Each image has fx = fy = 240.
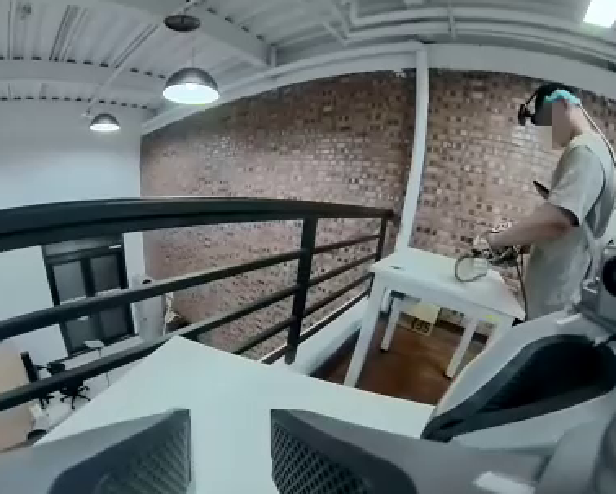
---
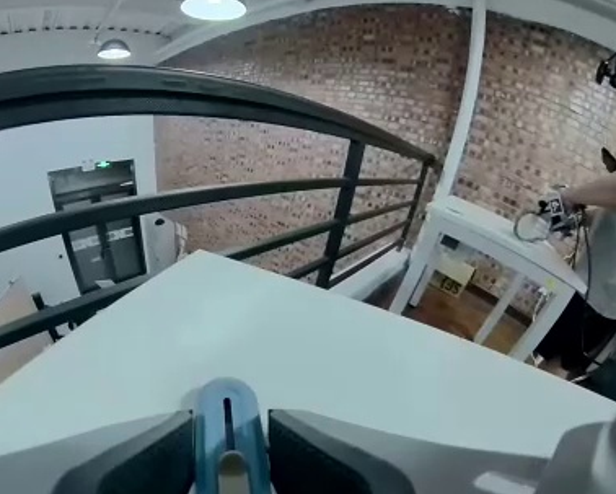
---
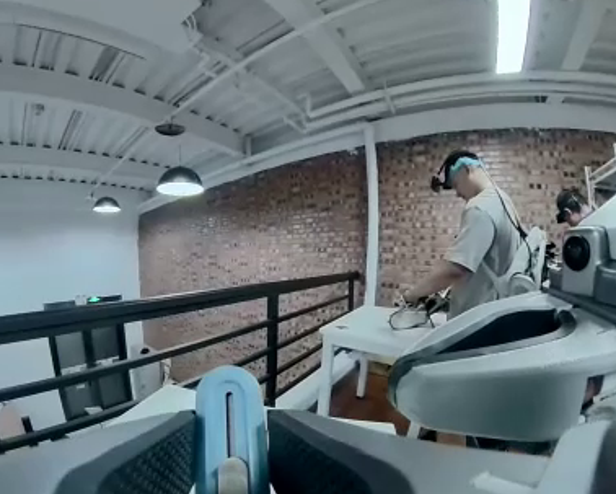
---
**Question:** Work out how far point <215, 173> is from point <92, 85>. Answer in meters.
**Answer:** about 2.45 m

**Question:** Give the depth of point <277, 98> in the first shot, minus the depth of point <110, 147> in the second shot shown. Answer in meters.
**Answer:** -1.15 m

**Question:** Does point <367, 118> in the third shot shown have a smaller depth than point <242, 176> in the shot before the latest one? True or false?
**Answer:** true

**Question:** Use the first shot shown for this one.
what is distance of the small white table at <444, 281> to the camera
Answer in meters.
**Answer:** about 1.03 m

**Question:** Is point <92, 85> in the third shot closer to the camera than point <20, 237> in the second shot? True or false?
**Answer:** false

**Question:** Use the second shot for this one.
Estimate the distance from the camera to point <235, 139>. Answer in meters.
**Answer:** about 3.70 m

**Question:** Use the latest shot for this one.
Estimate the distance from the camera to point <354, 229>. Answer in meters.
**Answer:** about 3.05 m

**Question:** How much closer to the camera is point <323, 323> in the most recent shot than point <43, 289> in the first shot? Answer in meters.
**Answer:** 1.20 m

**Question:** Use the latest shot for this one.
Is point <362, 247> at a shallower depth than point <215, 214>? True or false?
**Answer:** true

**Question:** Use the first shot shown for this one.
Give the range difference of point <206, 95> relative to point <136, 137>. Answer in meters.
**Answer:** about -2.90 m

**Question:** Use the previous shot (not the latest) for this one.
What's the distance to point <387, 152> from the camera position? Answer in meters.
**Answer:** about 2.59 m

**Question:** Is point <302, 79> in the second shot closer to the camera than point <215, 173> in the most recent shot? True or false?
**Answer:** true

